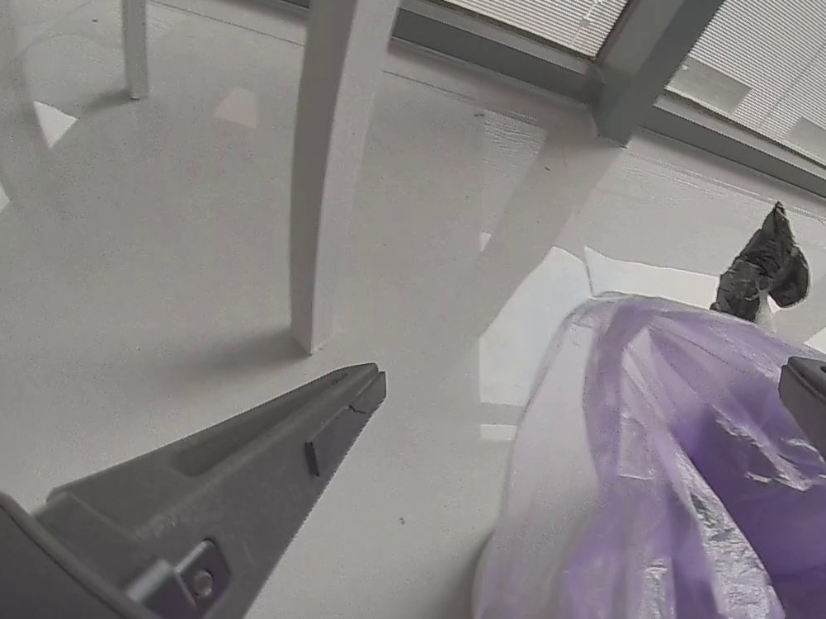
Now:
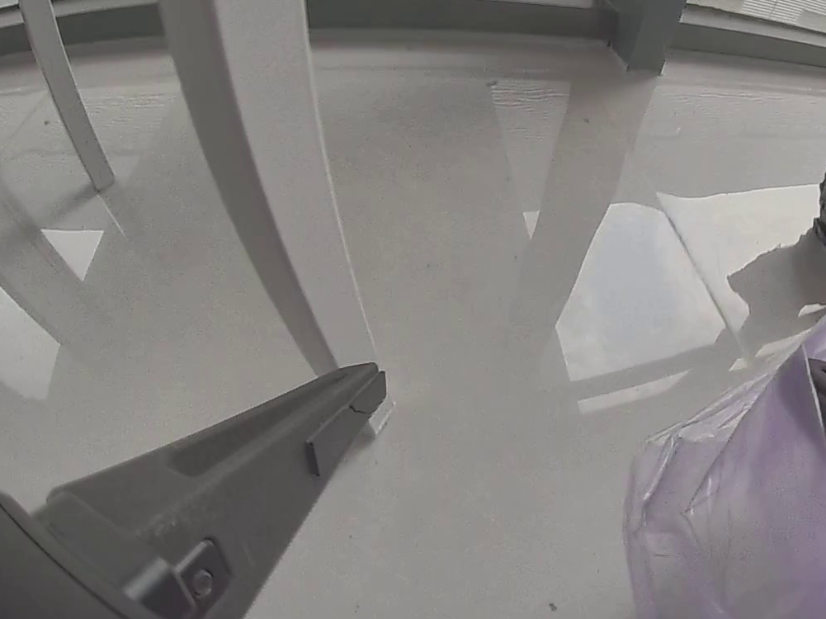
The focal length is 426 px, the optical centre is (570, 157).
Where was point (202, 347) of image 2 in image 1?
[190, 257]
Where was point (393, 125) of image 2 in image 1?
[388, 127]
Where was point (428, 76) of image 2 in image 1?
[429, 93]
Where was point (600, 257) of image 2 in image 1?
[522, 283]
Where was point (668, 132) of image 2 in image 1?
[615, 199]
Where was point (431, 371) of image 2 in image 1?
[364, 329]
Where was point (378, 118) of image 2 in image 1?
[378, 117]
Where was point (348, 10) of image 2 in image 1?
hidden
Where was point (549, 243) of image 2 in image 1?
[485, 260]
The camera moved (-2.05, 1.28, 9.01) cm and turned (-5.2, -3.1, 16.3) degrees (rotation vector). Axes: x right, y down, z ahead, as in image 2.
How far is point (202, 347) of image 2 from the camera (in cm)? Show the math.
Match in image 1: (190, 257)
Lens distortion: too large to triangulate
Depth by eye ≈ 22.9 cm
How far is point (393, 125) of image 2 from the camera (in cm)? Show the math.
Match in image 1: (388, 127)
Lens distortion: too large to triangulate
Depth by eye ≈ 45.2 cm
